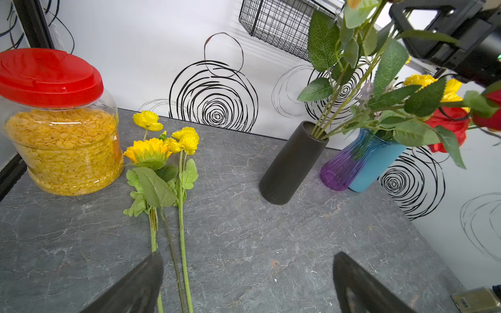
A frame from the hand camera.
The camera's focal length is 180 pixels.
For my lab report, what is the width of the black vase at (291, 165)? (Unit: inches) 3.1 in wide.
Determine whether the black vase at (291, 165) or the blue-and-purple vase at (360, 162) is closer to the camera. That would be the black vase.
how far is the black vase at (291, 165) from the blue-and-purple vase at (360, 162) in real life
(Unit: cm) 31.4 cm
